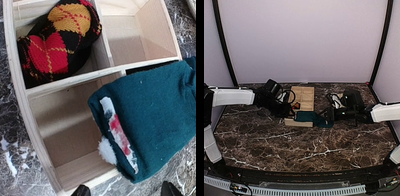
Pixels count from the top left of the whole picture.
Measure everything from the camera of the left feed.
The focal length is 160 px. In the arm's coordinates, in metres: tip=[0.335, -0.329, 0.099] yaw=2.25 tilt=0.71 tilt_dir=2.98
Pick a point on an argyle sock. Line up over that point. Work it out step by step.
Argyle sock: pixel (58, 39)
Going straight down, the gripper lands at: (103, 174)
Gap right in the image ≈ -0.034 m
Gap up in the image ≈ 0.103 m
Image right, in the arm's axes = (cos(yaw), sin(yaw)) = (cos(2.25), sin(2.25)) = (-0.628, 0.778)
Image up, in the arm's axes = (-sin(yaw), cos(yaw)) = (-0.778, -0.628)
Move = gap right · image right + gap up · image up = -0.034 · (-0.628, 0.778) + 0.103 · (-0.778, -0.628) = (-0.059, -0.091) m
New position = tip + move = (0.335, -0.329) + (-0.059, -0.091) = (0.276, -0.420) m
Length of the move = √((-0.059)² + (-0.091)²) = 0.108 m
Lined up to begin with (within 0.02 m)? 0.108 ≥ 0.02, so no
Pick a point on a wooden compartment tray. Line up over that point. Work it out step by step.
Wooden compartment tray: pixel (18, 86)
Going straight down, the gripper lands at: (103, 174)
Gap right in the image ≈ -0.060 m
Gap up in the image ≈ 0.065 m
Image right, in the arm's axes = (cos(yaw), sin(yaw)) = (cos(2.25), sin(2.25)) = (-0.628, 0.778)
Image up, in the arm's axes = (-sin(yaw), cos(yaw)) = (-0.778, -0.628)
Move = gap right · image right + gap up · image up = -0.060 · (-0.628, 0.778) + 0.065 · (-0.778, -0.628) = (-0.013, -0.087) m
New position = tip + move = (0.335, -0.329) + (-0.013, -0.087) = (0.322, -0.416) m
Length of the move = √((-0.013)² + (-0.087)²) = 0.088 m
Lined up to begin with (within 0.02 m)? 0.088 ≥ 0.02, so no
